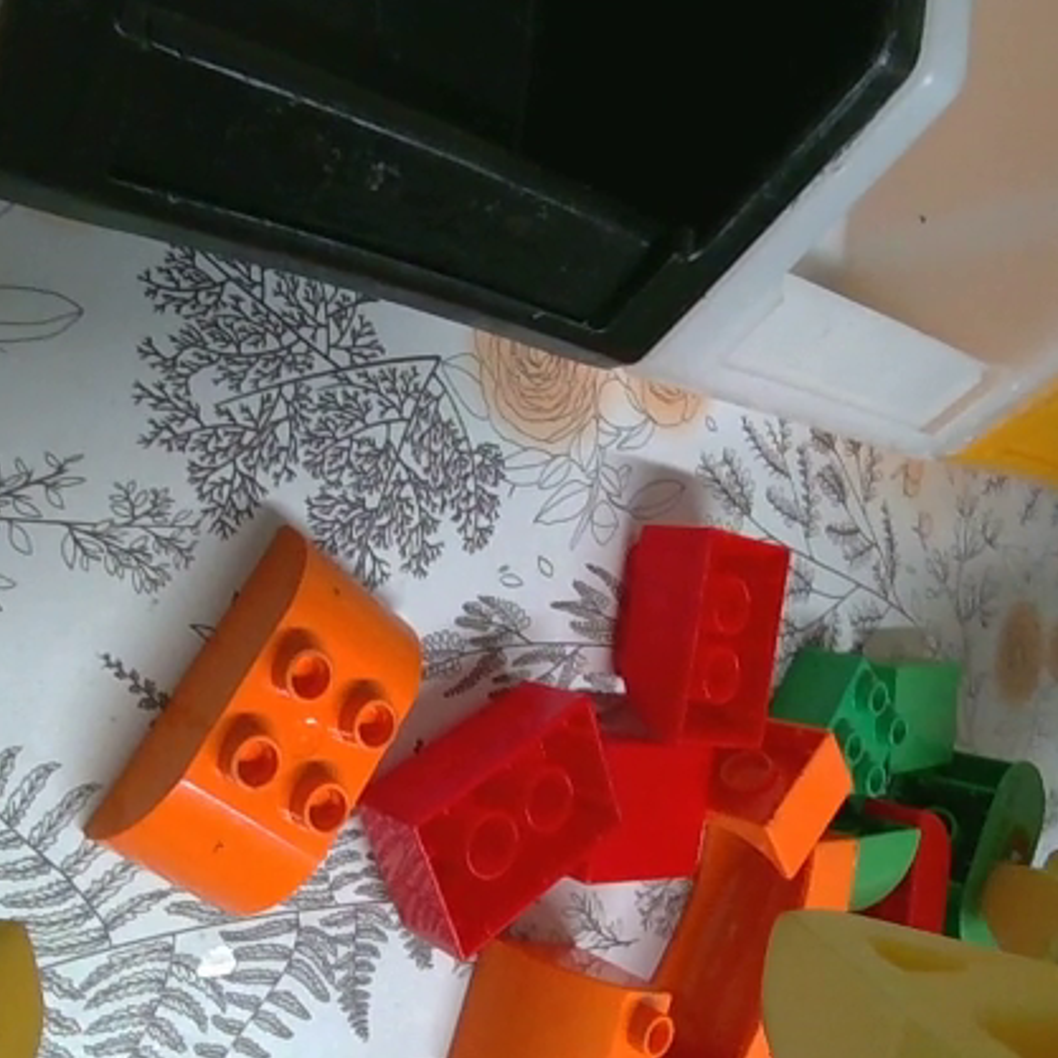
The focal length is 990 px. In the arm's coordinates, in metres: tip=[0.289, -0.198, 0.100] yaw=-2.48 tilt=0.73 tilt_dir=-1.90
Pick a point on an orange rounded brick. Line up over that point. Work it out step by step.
Orange rounded brick: pixel (239, 787)
Spot straight below the gripper: (101, 787)
Gap right in the picture ~ 0.016 m
Gap up in the picture ~ 0.000 m
Picture right, in the arm's axes = (cos(yaw), sin(yaw)) = (cos(-2.48), sin(-2.48)) = (-0.789, -0.614)
Picture up, in the arm's axes = (-sin(yaw), cos(yaw)) = (0.614, -0.789)
Move = gap right * picture right + gap up * picture up = 0.016 * (-0.789, -0.614) + 0.000 * (0.614, -0.789) = (-0.013, -0.010) m
New position = tip + move = (0.289, -0.198) + (-0.013, -0.010) = (0.276, -0.208) m
Length of the move = sqrt((-0.013)**2 + (-0.010)**2) = 0.016 m
Lined up before the move (within 0.02 m)? 0.016 < 0.02, so yes
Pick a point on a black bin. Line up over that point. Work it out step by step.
Black bin: pixel (475, 166)
Spot straight below the gripper: (101, 787)
Gap right in the picture ~ 0.045 m
Gap up in the picture ~ 0.093 m
Picture right, in the arm's axes = (cos(yaw), sin(yaw)) = (cos(-2.48), sin(-2.48)) = (-0.789, -0.614)
Picture up, in the arm's axes = (-sin(yaw), cos(yaw)) = (0.614, -0.789)
Move = gap right * picture right + gap up * picture up = 0.045 * (-0.789, -0.614) + 0.093 * (0.614, -0.789) = (0.022, -0.101) m
New position = tip + move = (0.289, -0.198) + (0.022, -0.101) = (0.311, -0.299) m
Length of the move = sqrt(0.022**2 + (-0.101)**2) = 0.103 m
Lined up before the move (within 0.02 m)? 0.103 >= 0.02, so no
